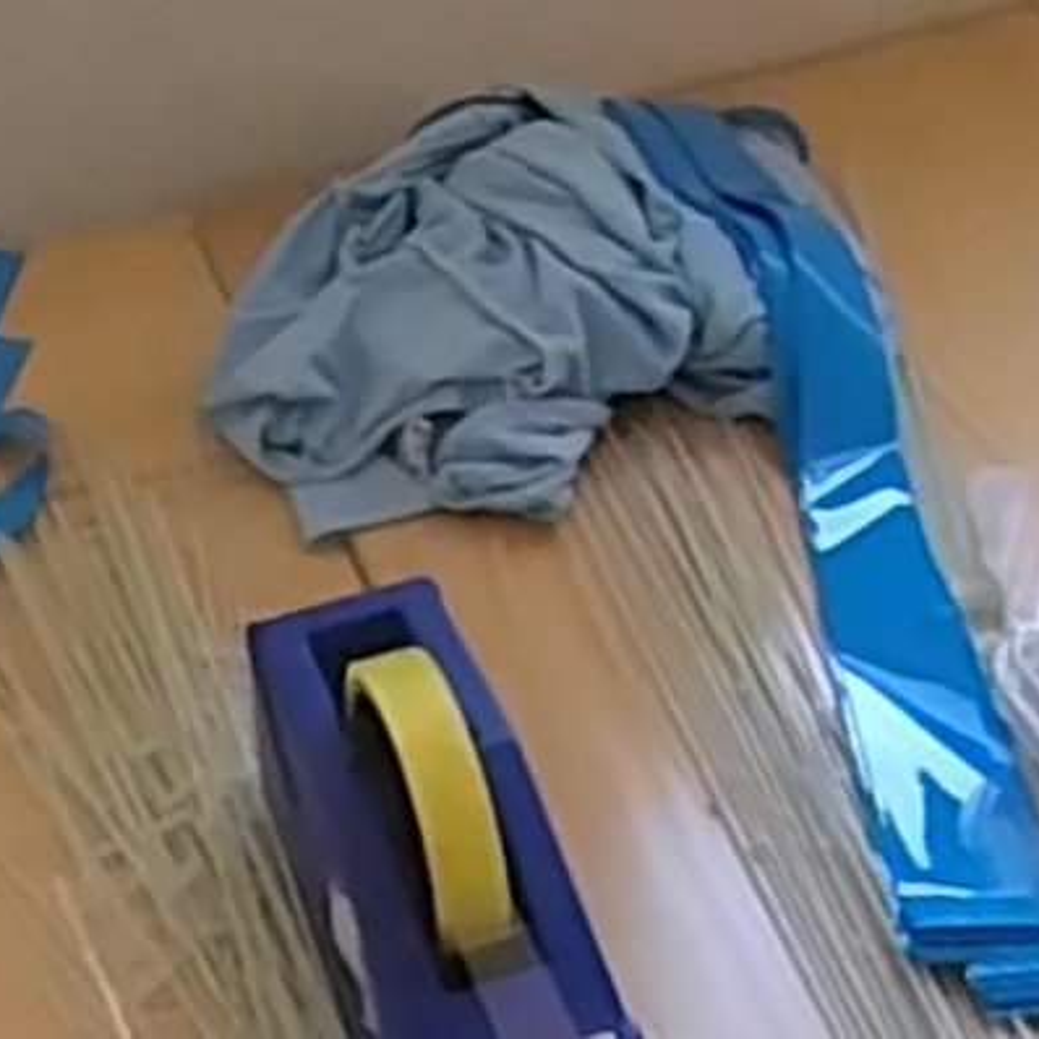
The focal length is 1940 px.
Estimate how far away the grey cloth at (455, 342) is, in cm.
84.9
